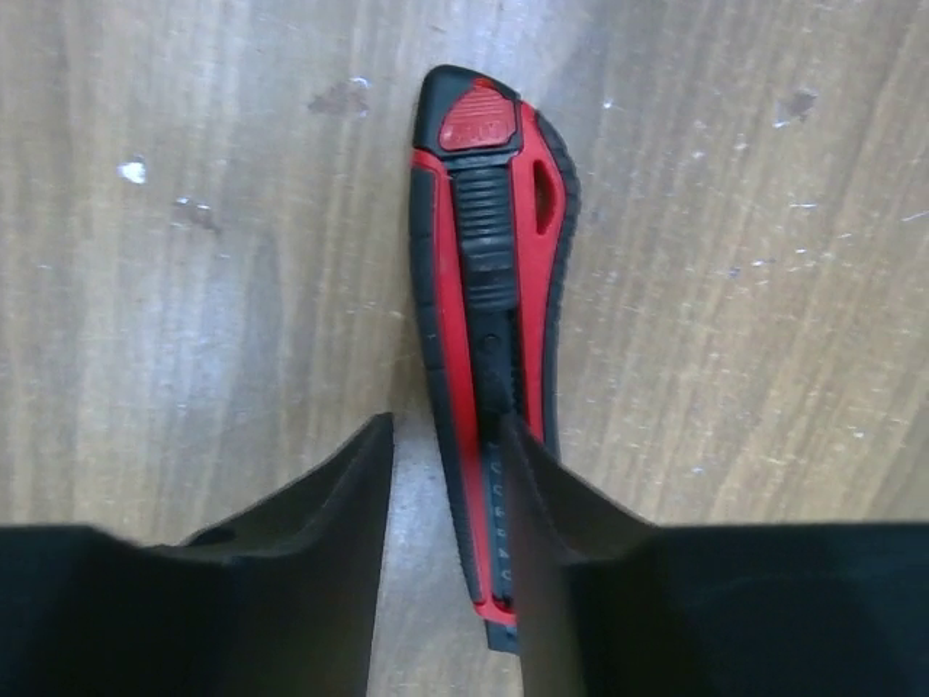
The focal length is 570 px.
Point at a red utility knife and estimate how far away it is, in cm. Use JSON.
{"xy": [495, 192], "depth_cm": 12.6}
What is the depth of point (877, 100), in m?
0.148
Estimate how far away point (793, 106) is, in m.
0.146
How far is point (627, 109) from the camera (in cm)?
14.2
